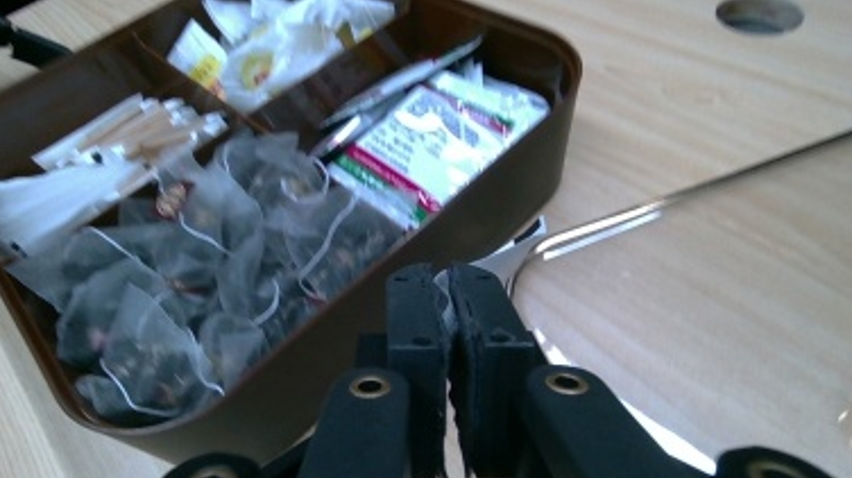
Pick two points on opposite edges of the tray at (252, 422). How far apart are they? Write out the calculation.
True size ≈ 25.5 cm
Opposite edges: (25, 334), (567, 45)
Apparent size = √((567 − 25)² + (334 − 45)²) = 614 px
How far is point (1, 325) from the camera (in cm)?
26.1
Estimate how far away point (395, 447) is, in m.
0.06
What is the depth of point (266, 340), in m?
0.18
